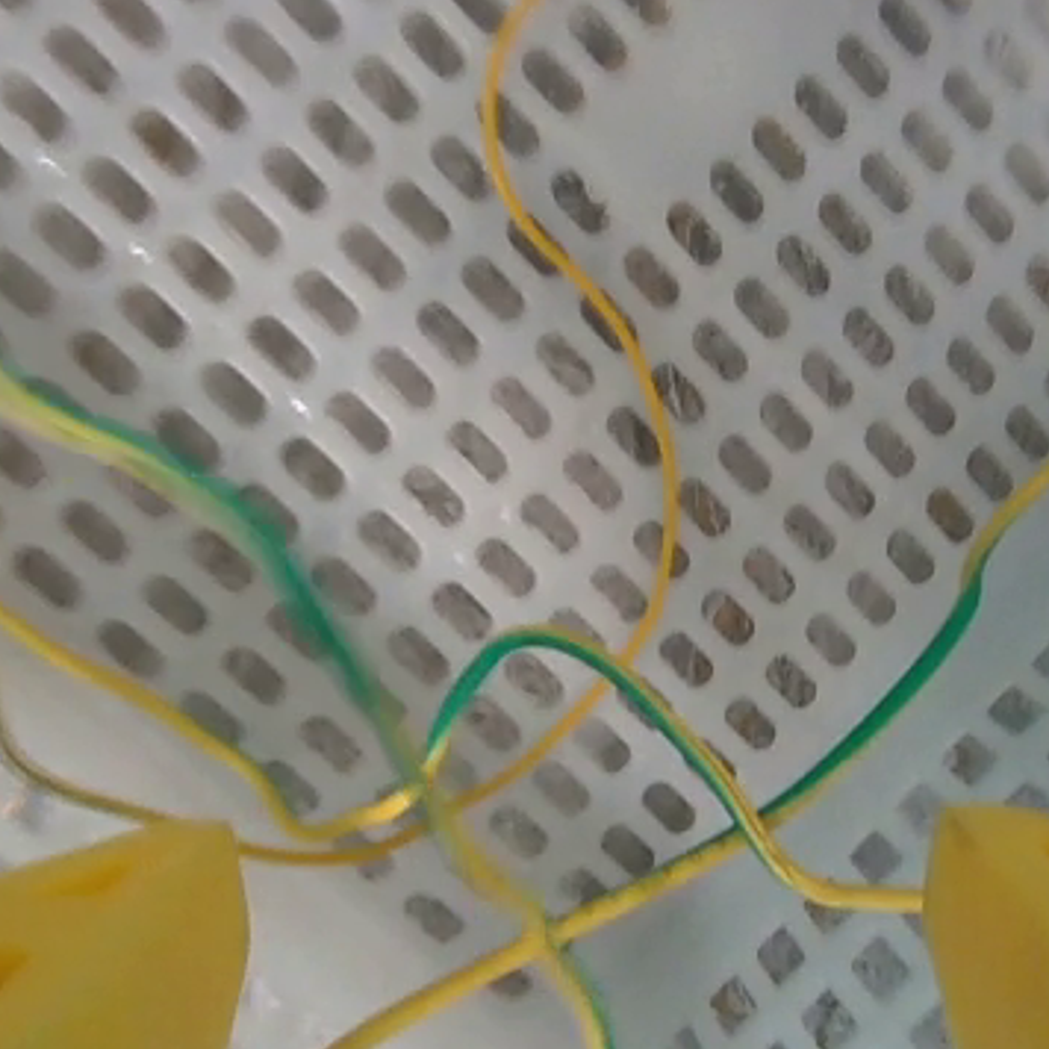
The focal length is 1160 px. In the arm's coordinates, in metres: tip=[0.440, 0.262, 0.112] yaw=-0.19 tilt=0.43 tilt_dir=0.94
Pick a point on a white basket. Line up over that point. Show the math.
White basket: at (145, 45)
Going straight down, the gripper lands at: (474, 632)
Error right in the picture ≈ -0.044 m
Error up in the picture ≈ 0.088 m
Picture right, in the arm's axes = (cos(yaw), sin(yaw)) = (cos(-0.19), sin(-0.19)) = (0.982, -0.189)
Picture up, in the arm's axes = (-sin(yaw), cos(yaw)) = (0.189, 0.982)
Move = error right × picture right + error up × picture up = -0.044 × (0.982, -0.189) + 0.088 × (0.189, 0.982) = (-0.027, 0.095) m
New position = tip + move = (0.440, 0.262) + (-0.027, 0.095) = (0.413, 0.357) m
Distance to move = √((-0.027)² + 0.095²) = 0.099 m
Lined up already (within 0.02 m)? 0.099 ≥ 0.02, so no
